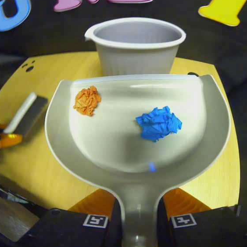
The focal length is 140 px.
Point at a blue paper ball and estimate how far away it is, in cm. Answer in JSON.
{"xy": [159, 123], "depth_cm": 17.3}
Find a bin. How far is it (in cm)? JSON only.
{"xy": [136, 48], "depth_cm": 20.0}
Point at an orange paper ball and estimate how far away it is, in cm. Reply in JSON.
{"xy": [87, 100], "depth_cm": 18.6}
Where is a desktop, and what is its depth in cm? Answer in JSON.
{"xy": [32, 169], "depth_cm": 31.6}
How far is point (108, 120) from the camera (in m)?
0.185
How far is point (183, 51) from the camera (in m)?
0.523
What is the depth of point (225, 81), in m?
0.632
